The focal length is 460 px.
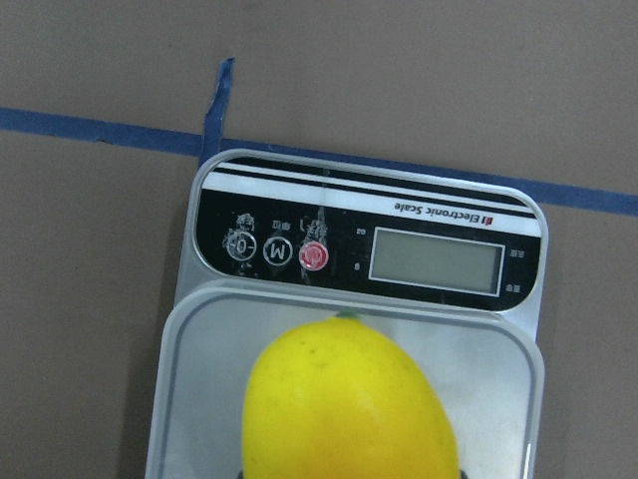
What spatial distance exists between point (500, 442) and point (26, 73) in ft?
0.808

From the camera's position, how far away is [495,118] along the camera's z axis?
207 mm

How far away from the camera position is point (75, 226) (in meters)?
0.201

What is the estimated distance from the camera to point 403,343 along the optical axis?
172mm

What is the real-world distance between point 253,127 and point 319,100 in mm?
31

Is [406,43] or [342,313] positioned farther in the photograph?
[406,43]

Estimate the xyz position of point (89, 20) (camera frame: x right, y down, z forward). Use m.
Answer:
(-0.100, -0.096, 0.201)

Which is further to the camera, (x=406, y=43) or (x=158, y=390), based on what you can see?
(x=406, y=43)

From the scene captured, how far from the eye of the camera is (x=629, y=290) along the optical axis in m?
0.209

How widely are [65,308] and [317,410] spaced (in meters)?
0.131

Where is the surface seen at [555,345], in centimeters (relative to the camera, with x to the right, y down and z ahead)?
(10.6, 4.7, 20.8)

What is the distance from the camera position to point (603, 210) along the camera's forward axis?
20.9 centimetres

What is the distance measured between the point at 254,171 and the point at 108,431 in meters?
0.130

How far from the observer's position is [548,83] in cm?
20.8

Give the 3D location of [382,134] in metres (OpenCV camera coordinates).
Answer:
(0.028, -0.048, 0.206)

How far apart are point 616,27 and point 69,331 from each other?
0.280 m

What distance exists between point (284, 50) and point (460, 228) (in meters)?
0.108

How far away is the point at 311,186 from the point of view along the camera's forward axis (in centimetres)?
18.4

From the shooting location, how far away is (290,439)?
0.436ft

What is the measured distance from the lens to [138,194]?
202 mm

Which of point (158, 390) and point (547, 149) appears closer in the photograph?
point (158, 390)
